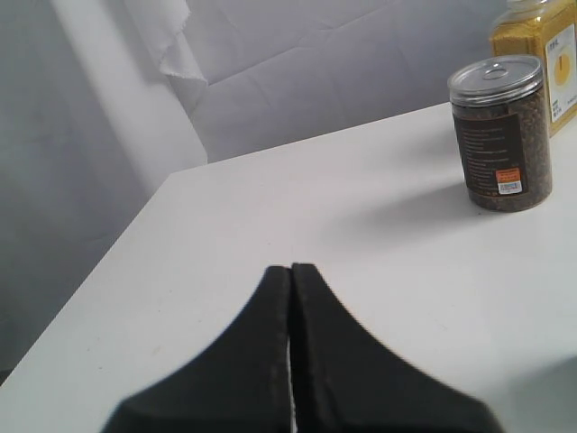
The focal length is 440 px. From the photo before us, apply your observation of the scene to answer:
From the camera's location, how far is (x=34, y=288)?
106.7cm

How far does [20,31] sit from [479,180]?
747mm

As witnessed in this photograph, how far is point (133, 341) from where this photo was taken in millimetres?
431

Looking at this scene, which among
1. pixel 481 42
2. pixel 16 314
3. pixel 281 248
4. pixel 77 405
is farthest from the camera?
pixel 16 314

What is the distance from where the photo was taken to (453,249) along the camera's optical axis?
0.379 m

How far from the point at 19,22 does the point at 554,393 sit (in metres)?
0.858

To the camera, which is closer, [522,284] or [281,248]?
[522,284]

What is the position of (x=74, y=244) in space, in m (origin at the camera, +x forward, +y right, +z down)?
(0.988, -0.469, 0.105)

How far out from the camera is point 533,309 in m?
0.306

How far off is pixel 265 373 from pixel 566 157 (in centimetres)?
45.6

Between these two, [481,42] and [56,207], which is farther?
[56,207]

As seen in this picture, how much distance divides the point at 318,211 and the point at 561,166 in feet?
0.788

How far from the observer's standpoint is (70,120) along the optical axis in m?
0.817

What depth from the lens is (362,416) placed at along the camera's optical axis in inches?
2.06

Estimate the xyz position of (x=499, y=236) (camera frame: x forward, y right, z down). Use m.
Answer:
(0.373, 0.177, 0.034)

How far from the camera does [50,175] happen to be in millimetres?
899

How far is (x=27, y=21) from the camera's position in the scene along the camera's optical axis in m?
0.730

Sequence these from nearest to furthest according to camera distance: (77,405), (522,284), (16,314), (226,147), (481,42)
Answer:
1. (522,284)
2. (77,405)
3. (481,42)
4. (226,147)
5. (16,314)

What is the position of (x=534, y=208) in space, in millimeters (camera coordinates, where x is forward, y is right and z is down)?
(386, 213, 11)

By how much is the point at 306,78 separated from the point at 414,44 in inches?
7.40

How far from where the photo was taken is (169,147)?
83.7cm

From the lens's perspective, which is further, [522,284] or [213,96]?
[213,96]

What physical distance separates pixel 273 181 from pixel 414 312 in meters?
0.310
